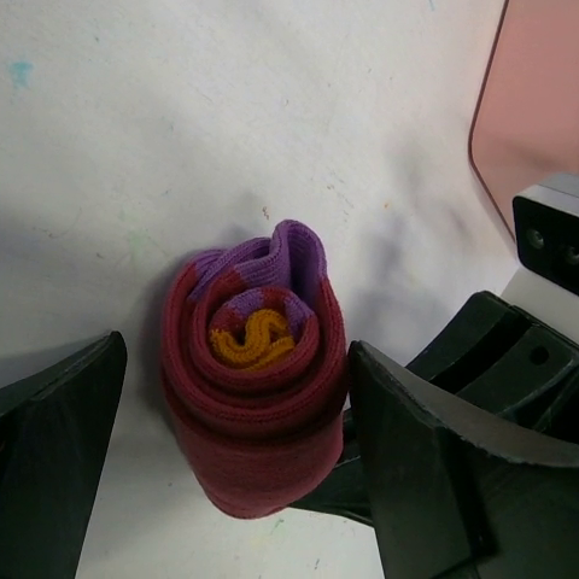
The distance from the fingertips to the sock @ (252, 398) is 19 mm.
